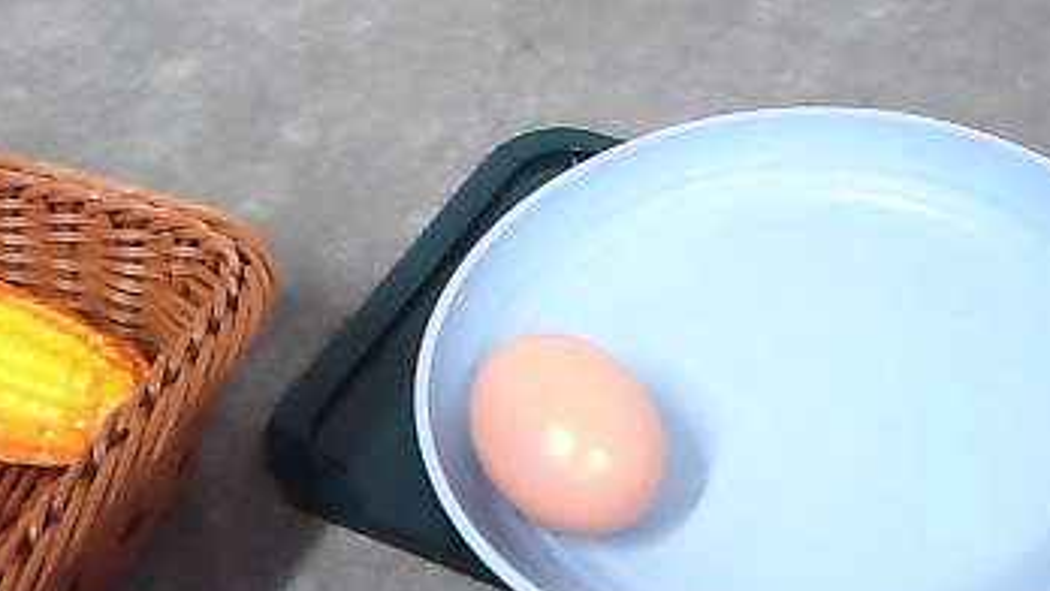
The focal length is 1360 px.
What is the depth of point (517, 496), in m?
0.33
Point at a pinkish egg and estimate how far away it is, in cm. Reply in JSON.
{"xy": [565, 426], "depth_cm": 32.1}
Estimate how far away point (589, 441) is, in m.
0.32
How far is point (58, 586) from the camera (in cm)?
30.0
